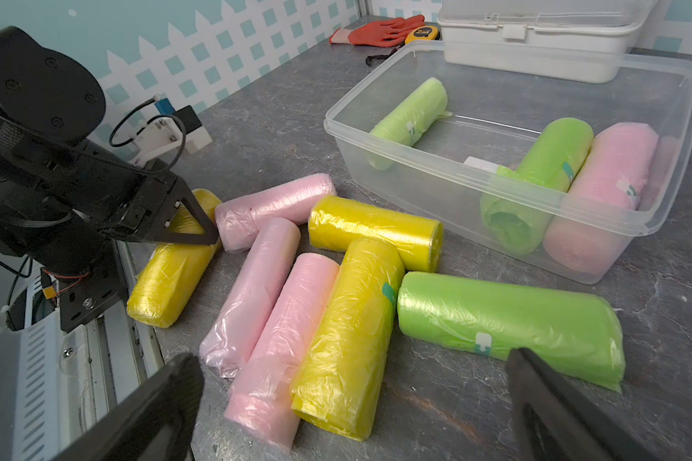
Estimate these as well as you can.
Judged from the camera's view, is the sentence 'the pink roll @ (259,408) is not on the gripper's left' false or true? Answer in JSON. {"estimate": "false"}
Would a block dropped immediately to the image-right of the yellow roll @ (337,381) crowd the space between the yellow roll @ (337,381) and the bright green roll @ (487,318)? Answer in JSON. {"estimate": "yes"}
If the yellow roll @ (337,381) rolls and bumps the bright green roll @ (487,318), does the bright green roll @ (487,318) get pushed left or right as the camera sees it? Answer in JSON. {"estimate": "right"}
